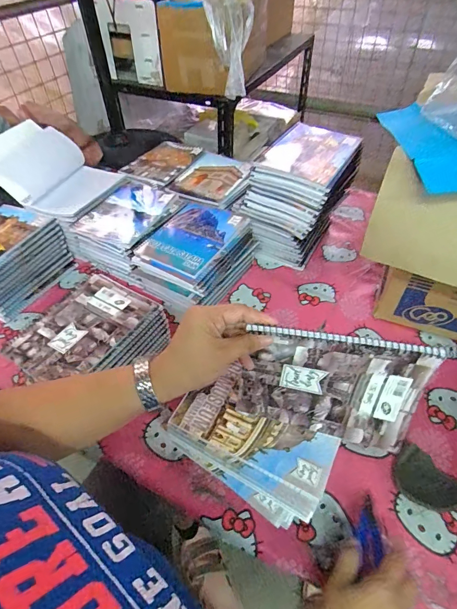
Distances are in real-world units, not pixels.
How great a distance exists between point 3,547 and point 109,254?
0.607 metres

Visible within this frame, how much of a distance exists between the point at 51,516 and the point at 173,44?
118.5cm

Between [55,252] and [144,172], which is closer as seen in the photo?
[55,252]

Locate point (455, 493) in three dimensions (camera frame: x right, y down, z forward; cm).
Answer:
(29.5, 24.6, 46.7)

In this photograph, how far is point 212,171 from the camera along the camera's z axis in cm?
87.8

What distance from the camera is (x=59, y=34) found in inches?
44.68

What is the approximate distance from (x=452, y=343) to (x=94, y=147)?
1.039 metres

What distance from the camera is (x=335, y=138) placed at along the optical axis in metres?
0.728

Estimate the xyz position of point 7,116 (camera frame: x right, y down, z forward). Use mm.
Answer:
(-520, -443, 844)

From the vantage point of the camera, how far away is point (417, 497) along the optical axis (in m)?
0.483

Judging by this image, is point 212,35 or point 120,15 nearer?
point 212,35

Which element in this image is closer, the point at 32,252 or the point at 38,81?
the point at 32,252

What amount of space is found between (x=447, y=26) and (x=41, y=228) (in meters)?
1.661

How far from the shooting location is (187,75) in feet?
3.498

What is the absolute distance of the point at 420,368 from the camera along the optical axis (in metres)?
0.368

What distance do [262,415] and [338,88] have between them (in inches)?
69.26

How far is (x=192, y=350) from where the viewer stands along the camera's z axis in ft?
1.168

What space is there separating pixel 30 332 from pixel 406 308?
2.087 feet

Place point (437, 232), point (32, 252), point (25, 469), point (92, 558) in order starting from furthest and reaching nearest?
1. point (32, 252)
2. point (437, 232)
3. point (25, 469)
4. point (92, 558)

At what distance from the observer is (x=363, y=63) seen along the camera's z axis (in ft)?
5.185

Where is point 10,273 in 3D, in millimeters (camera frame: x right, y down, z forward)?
(-430, -60, 707)

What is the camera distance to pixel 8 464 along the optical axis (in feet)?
0.829

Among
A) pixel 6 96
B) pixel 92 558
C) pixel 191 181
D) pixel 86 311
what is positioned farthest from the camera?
pixel 6 96
